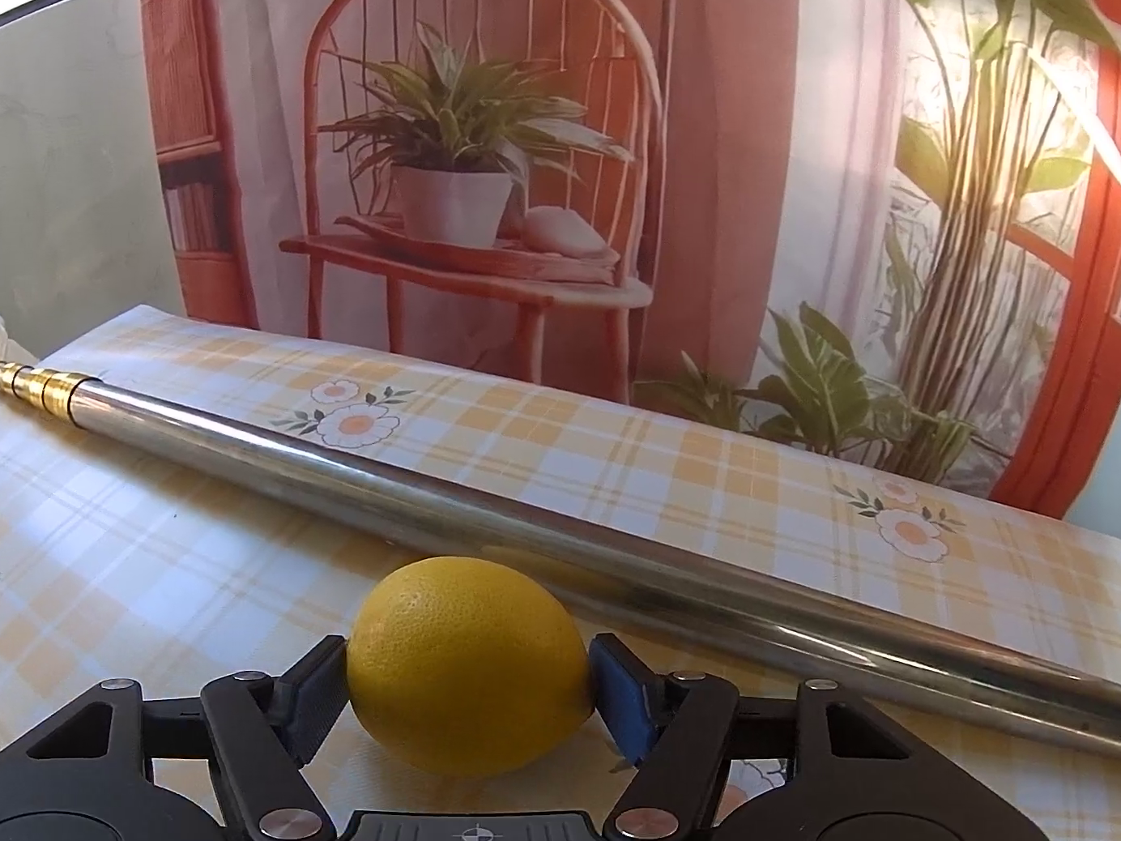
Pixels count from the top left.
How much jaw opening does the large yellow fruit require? 5.0 cm
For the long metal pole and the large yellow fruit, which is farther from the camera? The long metal pole
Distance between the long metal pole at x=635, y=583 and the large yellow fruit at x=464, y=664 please 8.3 cm
